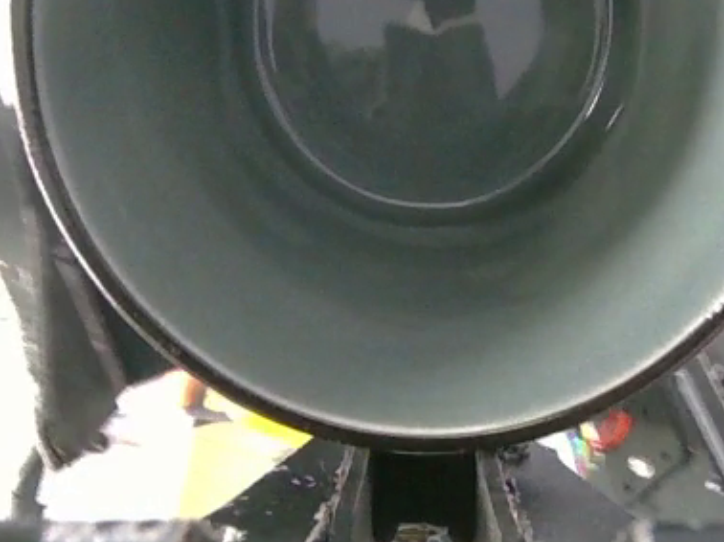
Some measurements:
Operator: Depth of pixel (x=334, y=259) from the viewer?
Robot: approx. 0.128 m
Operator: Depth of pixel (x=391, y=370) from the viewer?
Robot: approx. 0.108 m
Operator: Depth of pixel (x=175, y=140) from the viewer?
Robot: approx. 0.118 m
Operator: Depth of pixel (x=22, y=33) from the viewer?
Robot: approx. 0.090 m
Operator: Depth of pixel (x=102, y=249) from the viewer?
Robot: approx. 0.095 m
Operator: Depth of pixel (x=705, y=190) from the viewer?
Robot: approx. 0.098 m
